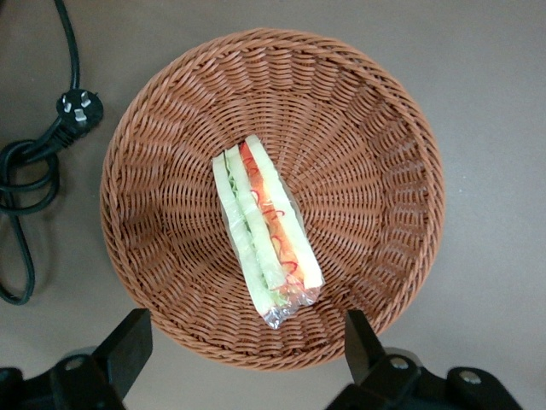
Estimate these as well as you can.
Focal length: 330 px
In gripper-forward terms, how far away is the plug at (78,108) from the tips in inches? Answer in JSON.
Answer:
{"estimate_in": 6.0}
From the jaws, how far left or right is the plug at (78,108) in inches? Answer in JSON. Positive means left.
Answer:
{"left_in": 6.4}
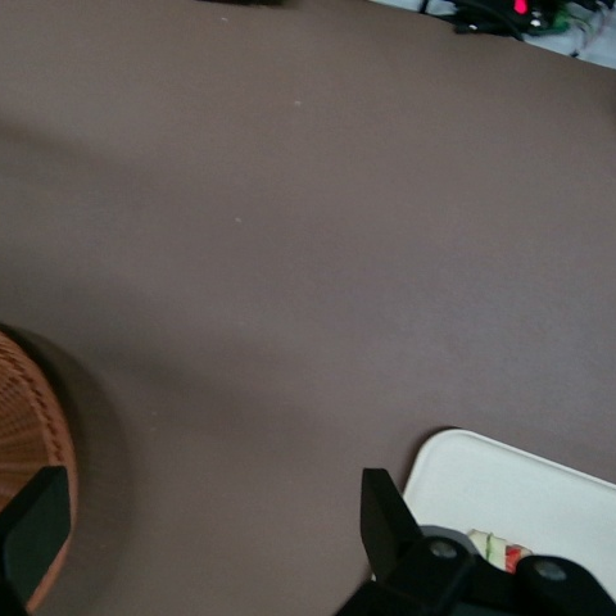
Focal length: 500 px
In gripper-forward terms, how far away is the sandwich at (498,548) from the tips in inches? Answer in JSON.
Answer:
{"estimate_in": 8.1}
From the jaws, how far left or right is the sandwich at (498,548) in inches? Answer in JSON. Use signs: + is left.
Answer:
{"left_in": -8.2}
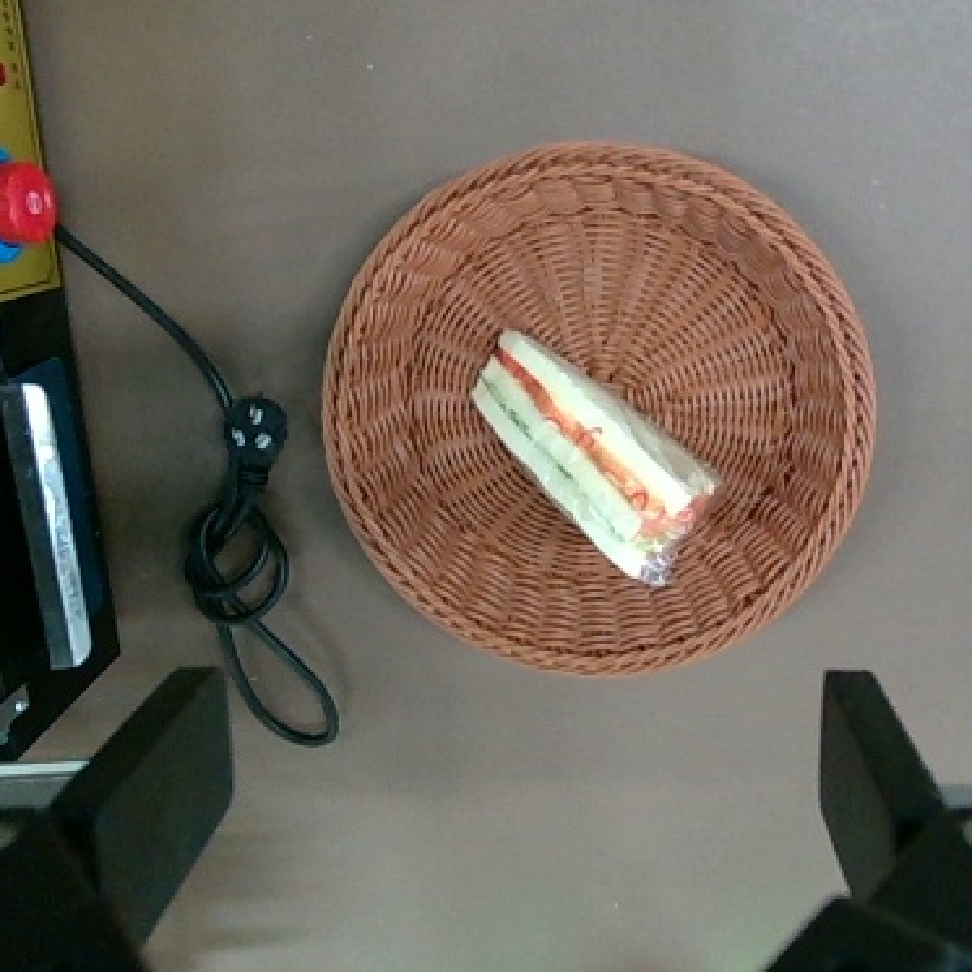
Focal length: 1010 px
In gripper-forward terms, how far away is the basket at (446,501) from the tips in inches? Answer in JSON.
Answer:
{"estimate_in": 16.3}
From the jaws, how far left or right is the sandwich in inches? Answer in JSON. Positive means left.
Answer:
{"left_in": -0.4}
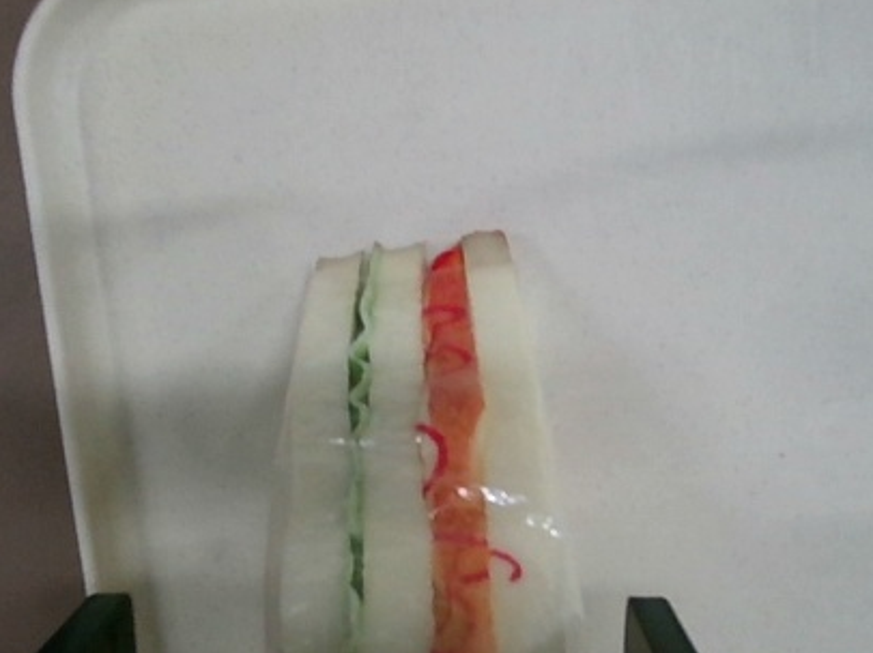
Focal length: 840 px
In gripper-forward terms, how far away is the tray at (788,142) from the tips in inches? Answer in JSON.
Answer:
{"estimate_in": 2.2}
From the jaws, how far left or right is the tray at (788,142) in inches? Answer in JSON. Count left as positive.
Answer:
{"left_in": -3.8}
